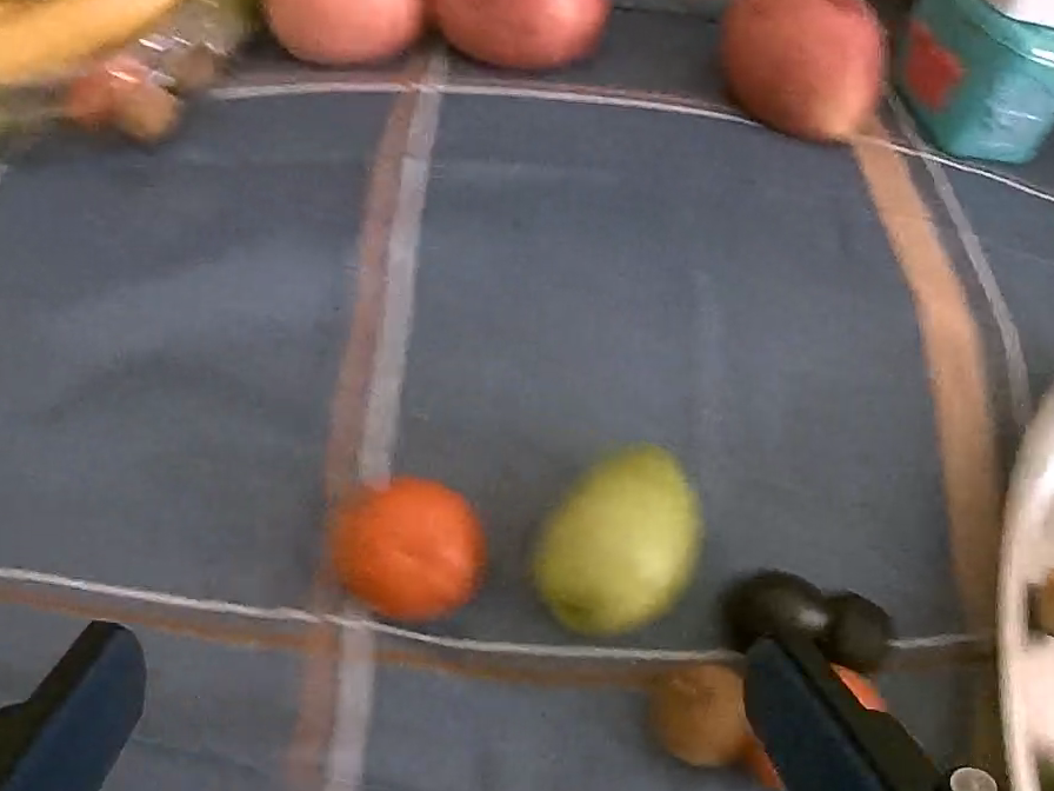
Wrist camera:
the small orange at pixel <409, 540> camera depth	175 millimeters.
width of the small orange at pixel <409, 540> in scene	39 millimeters.
